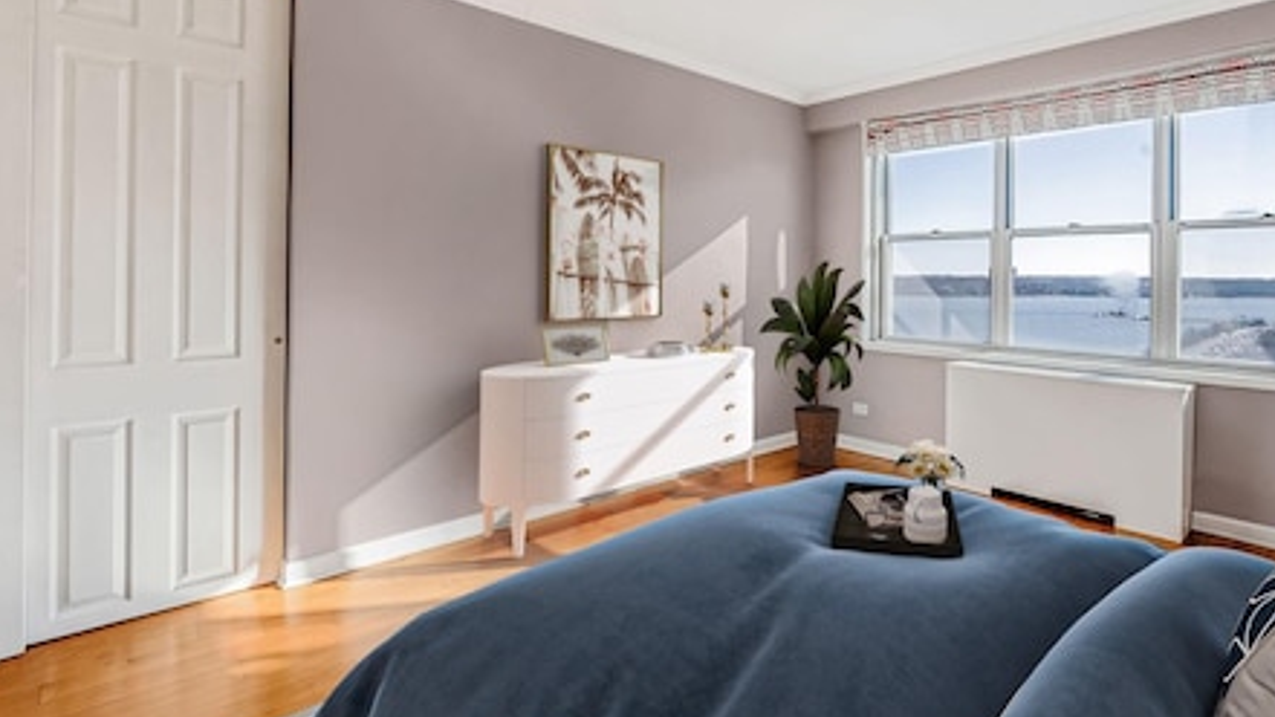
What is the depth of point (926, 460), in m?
1.899
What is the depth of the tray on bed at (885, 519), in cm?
171.2
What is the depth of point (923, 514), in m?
1.734
